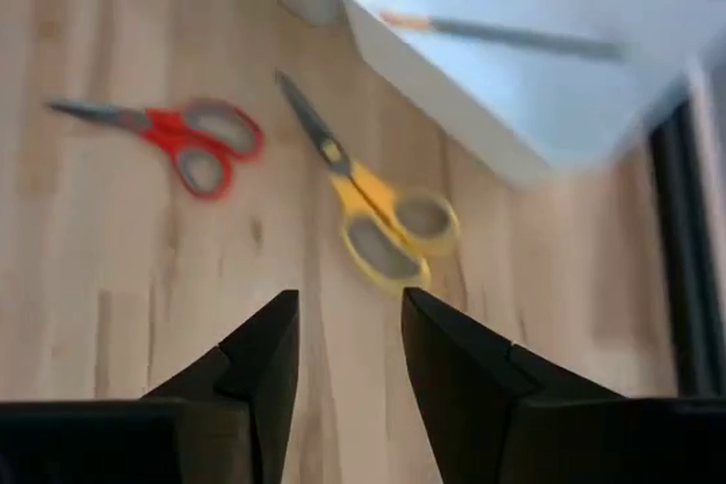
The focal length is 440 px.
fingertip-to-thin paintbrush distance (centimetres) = 30.9
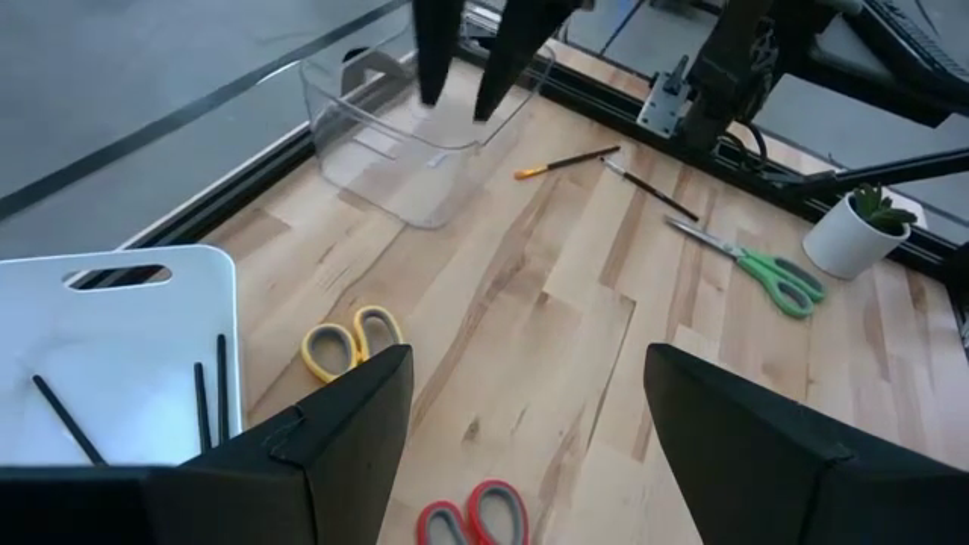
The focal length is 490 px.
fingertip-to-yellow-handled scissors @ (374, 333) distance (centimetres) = 30.1
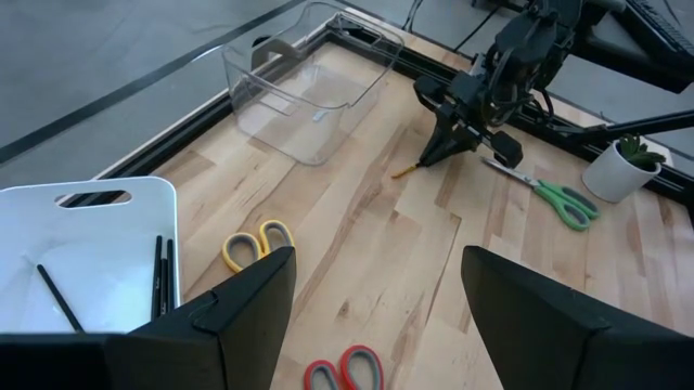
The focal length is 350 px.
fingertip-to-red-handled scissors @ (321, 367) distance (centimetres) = 25.1
